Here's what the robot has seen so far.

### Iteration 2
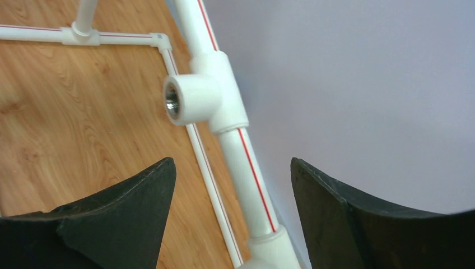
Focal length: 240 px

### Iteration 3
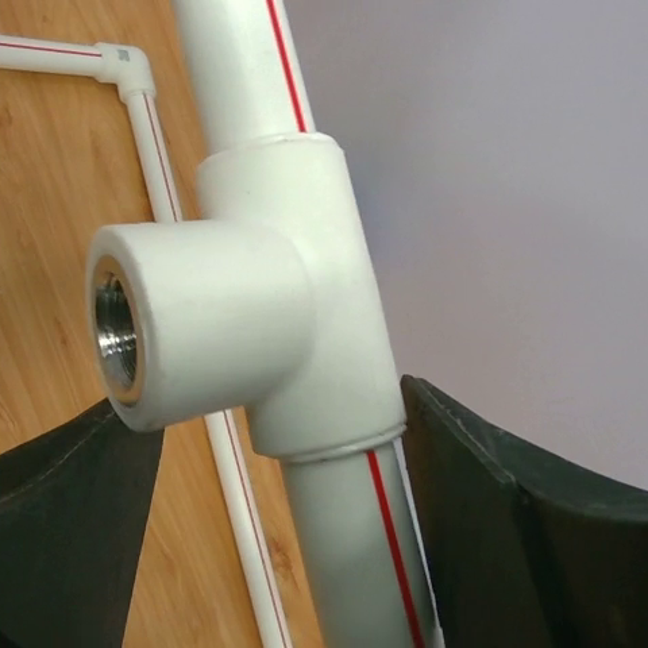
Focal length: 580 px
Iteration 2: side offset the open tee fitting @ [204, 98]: left by 1.6 cm
